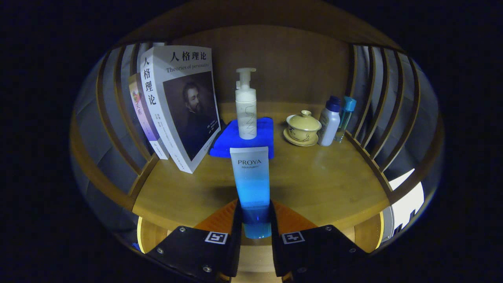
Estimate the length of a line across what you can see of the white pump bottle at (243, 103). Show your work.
Real size ≈ 4.1 cm
Opposite edges: (235, 104), (256, 103)
Apparent size = sqrt((256 - 235)^2 + (104 - 103)^2) = 21 px
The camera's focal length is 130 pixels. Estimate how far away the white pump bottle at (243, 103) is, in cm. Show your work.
Depth = focal length * real size / apparent size = 130 * 4.1 / 21 = 25.4 cm
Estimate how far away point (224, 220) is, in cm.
8.6
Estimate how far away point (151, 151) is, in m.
0.23
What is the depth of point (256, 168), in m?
0.10
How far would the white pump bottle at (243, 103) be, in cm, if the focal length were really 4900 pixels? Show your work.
Depth = focal length * real size / apparent size = 4900 * 4.1 / 21 = 956.7 cm
